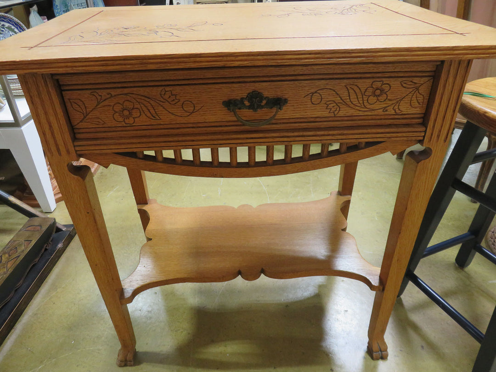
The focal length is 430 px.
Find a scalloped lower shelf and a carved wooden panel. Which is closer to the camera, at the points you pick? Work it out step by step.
Scalloped lower shelf: pixel (248, 244), depth ≈ 105.1 cm
Carved wooden panel: pixel (212, 98), depth ≈ 70.3 cm
Depths: 70.3 < 105.1
Closer: carved wooden panel
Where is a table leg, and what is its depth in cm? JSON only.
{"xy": [80, 200], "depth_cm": 78.2}
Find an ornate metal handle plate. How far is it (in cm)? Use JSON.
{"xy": [255, 106], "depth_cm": 70.6}
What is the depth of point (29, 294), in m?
1.154
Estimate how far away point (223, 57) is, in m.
0.641
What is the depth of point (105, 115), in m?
0.707
